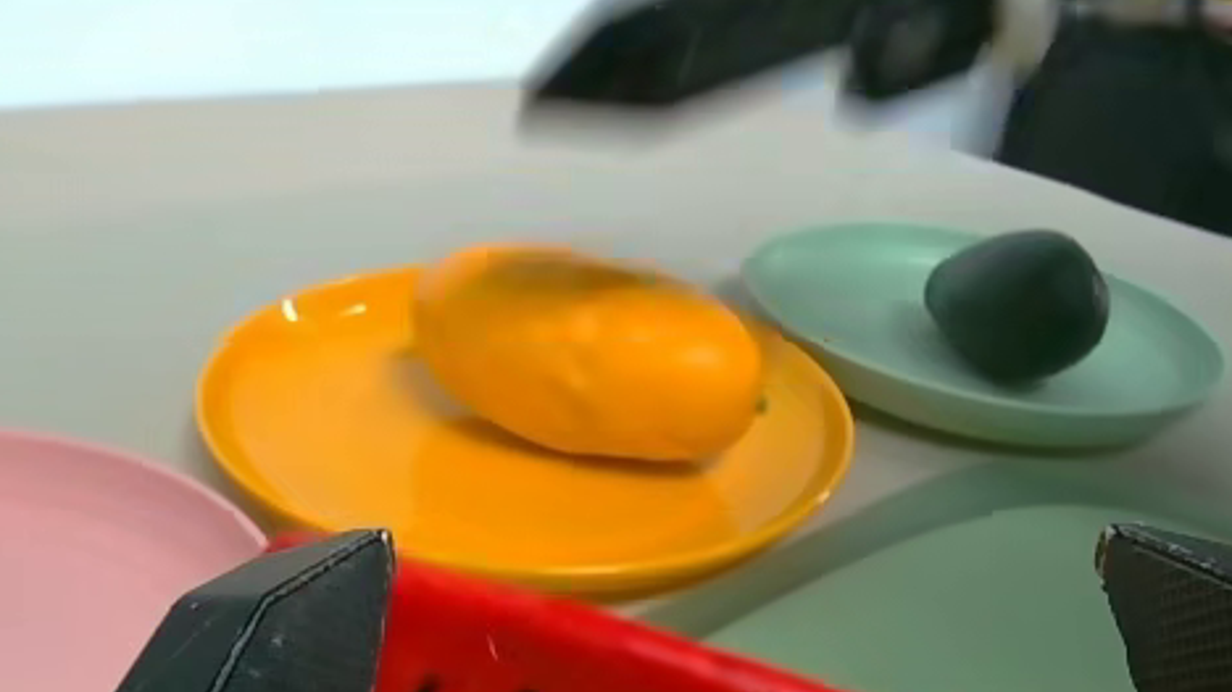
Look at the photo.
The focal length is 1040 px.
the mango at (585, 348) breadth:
0.055 m
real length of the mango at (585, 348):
0.103 m
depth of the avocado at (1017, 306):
0.369 m
